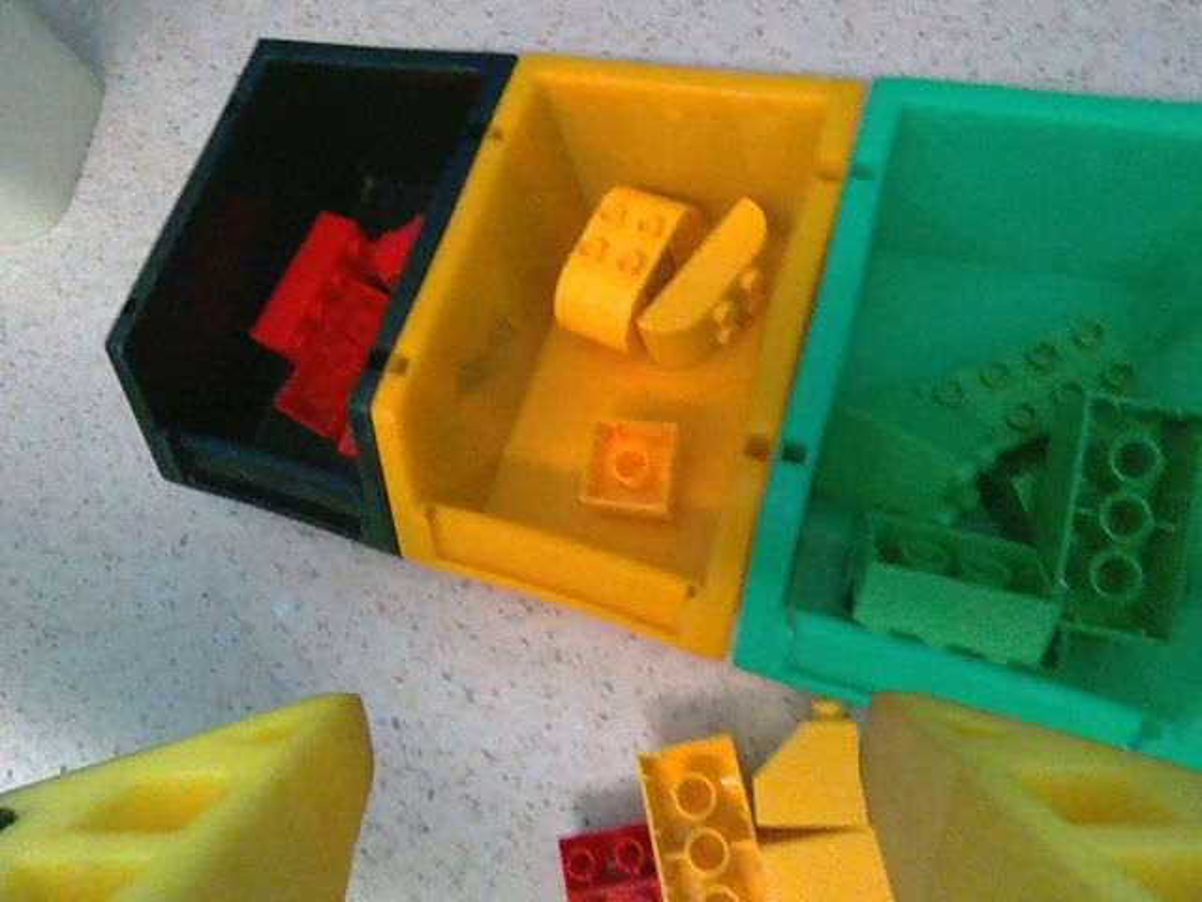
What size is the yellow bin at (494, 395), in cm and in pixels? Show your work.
Real span ≈ 18.1 cm
Edge pixels: (533, 592), (665, 66)
Span in pixels = √((665 - 533)² + (592 - 66)²) = 542 px
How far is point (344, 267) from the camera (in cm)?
31.4
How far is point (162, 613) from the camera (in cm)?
32.1
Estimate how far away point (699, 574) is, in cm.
26.5
